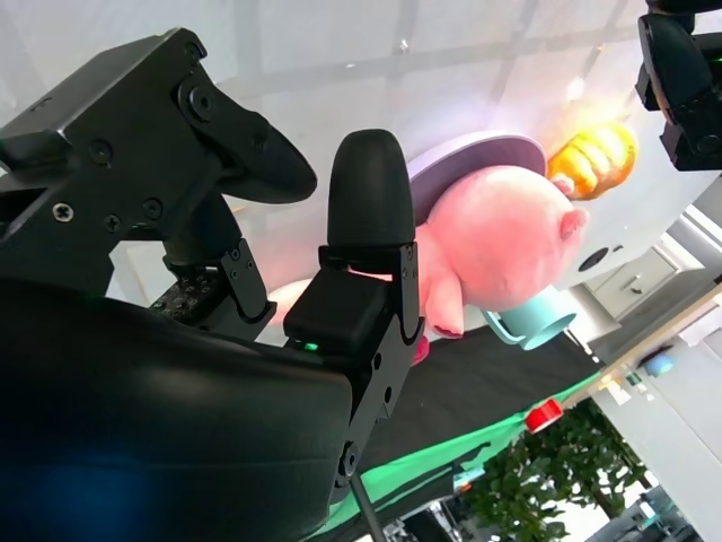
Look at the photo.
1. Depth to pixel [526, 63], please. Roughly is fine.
about 302 mm
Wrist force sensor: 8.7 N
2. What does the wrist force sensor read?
8.7 N
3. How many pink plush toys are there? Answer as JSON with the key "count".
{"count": 1}
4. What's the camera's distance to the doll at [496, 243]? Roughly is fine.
about 295 mm
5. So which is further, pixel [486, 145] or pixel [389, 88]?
pixel [486, 145]
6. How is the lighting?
It is bright, with some overexposed areas and glare on the white surface.
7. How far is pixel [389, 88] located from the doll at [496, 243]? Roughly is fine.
about 120 mm
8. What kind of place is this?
An indoor room, perhaps a lab
